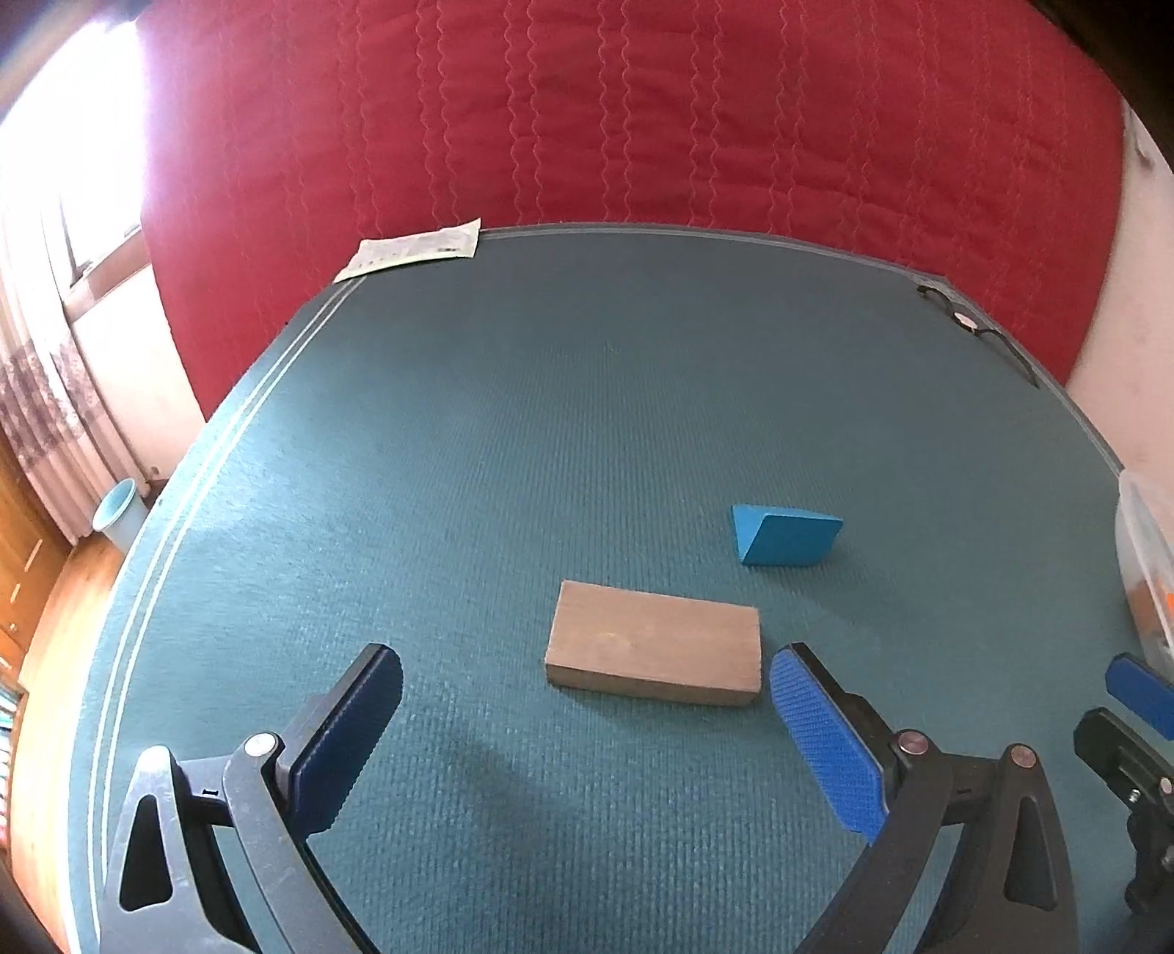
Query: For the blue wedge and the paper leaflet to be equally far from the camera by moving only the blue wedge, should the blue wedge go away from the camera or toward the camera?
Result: Away from the camera
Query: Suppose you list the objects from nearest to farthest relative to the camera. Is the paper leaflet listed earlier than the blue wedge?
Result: No
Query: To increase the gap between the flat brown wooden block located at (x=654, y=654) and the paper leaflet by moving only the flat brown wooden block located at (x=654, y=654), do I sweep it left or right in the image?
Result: Right
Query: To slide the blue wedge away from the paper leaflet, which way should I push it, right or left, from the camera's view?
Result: Right
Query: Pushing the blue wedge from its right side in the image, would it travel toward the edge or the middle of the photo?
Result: The middle
